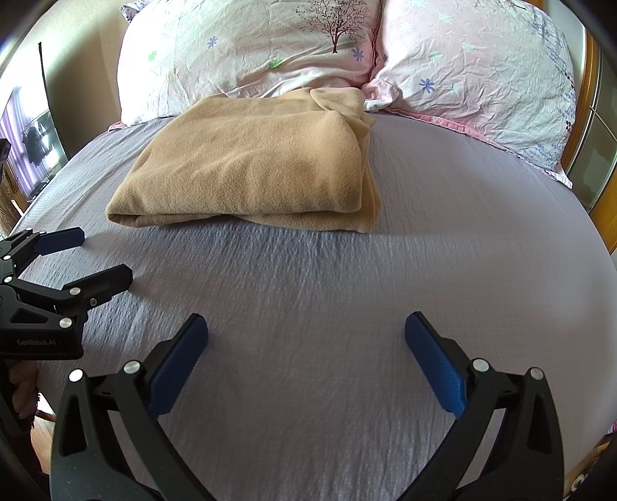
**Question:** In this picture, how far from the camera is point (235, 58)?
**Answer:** ~10.3 in.

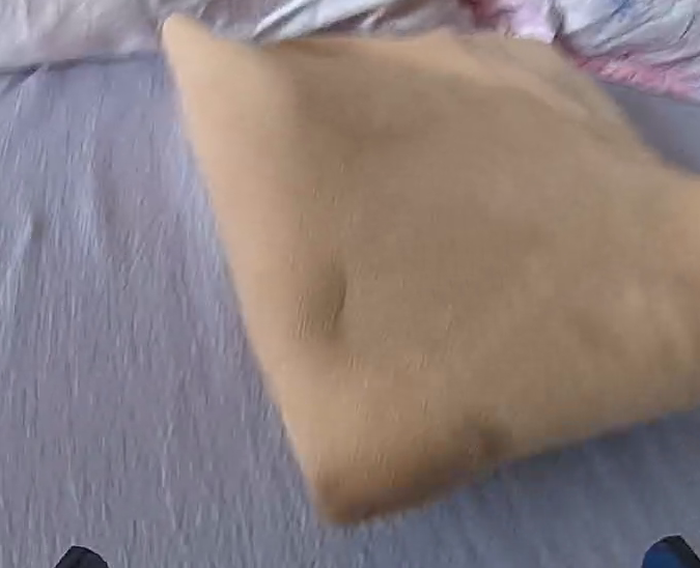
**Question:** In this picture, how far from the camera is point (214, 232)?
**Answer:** ~9.3 in.

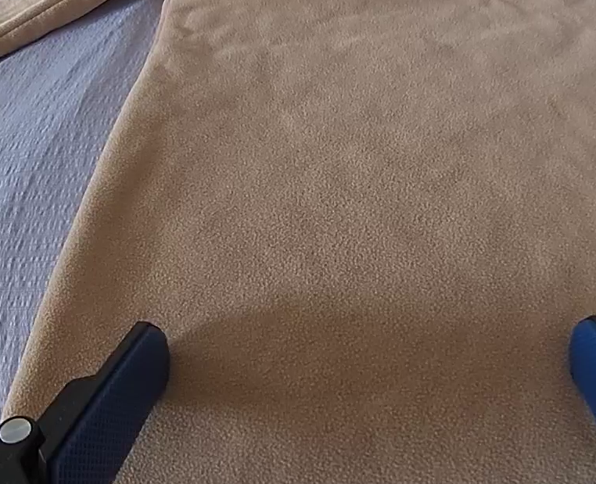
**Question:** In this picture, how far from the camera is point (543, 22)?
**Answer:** ~7.6 in.

